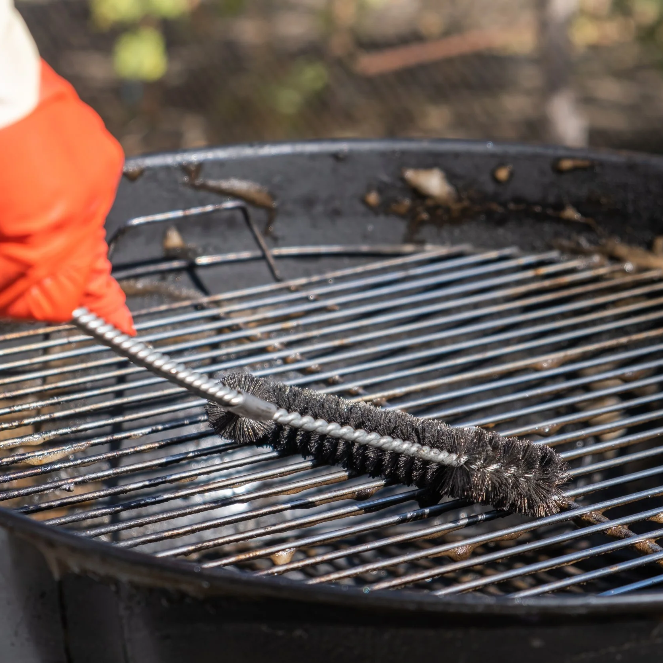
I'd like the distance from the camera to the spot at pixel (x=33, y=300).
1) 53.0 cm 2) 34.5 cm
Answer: 1) 53.0 cm
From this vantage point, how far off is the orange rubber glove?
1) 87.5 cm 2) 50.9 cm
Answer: 2) 50.9 cm
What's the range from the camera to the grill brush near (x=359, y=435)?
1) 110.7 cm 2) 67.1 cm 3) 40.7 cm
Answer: 2) 67.1 cm
